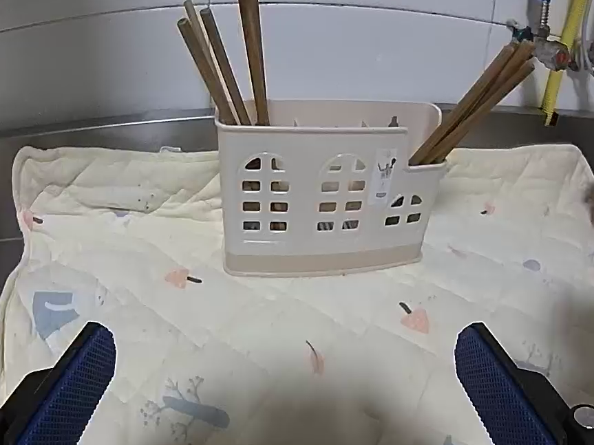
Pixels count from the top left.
Judging by the image, how wide do you think the beige utensil holder is? (Unit: centimeters) Round it.
Answer: 19 cm
What's the range from the camera to the beige utensil holder? (Unit: centimeters) Round it.
Answer: 33 cm
